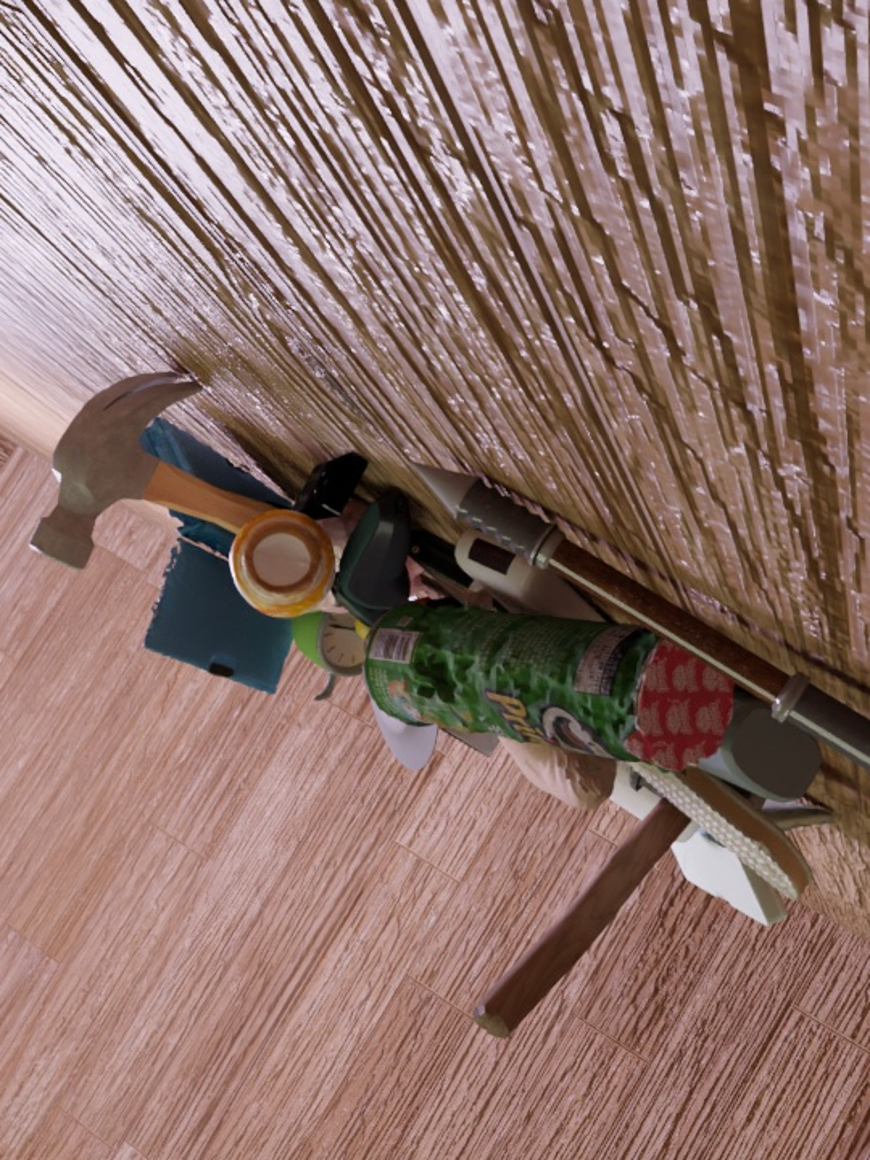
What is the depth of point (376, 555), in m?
0.982
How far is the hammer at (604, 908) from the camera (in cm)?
99.7
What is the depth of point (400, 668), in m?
1.060
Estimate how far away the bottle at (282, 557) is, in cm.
91.7
